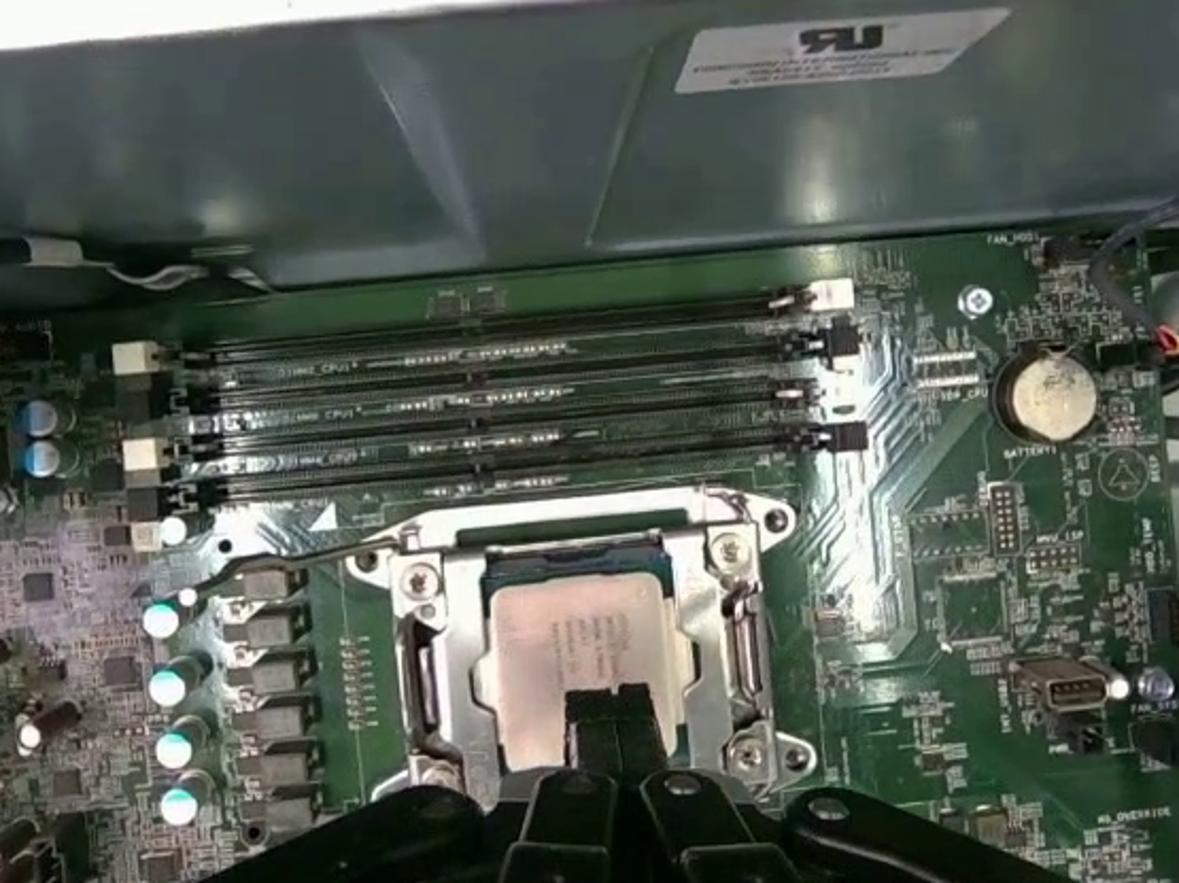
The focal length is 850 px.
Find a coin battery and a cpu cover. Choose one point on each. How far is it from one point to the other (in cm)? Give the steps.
Coin battery: pixel (1044, 393), depth ≈ 19.2 cm
Cpu cover: pixel (740, 644), depth ≈ 18.9 cm
Gap in the image plane ≈ 9.0 cm
Depth gap = 19.2 − 18.9 = 0.3 cm
Straight-line distance = √(gap in the image plane² + depth gap²) = √(9.0² + 0.3²) = 9.0 cm
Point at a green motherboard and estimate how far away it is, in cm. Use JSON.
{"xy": [948, 601], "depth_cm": 19.7}
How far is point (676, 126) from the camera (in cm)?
10.4
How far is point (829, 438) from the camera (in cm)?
19.0
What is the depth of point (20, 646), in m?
0.19
